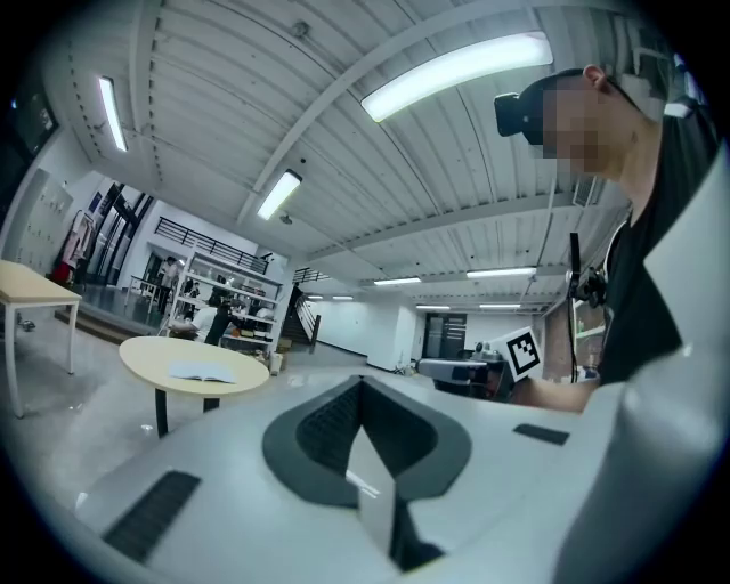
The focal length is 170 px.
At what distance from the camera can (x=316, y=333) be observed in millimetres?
4181

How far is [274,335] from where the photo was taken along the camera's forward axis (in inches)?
96.40
